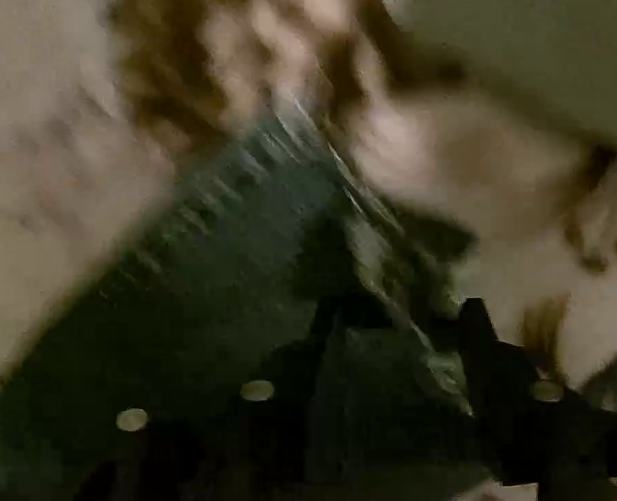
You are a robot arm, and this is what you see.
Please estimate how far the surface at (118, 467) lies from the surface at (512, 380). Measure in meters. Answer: approximately 0.082 m
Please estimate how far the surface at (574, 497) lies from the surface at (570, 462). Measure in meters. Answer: approximately 0.008 m
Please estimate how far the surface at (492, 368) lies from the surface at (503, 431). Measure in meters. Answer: approximately 0.022 m
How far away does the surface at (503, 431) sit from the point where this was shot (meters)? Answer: approximately 0.069 m
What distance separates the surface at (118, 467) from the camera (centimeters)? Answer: approximately 6.3 cm
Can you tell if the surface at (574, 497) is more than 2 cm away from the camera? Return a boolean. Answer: true
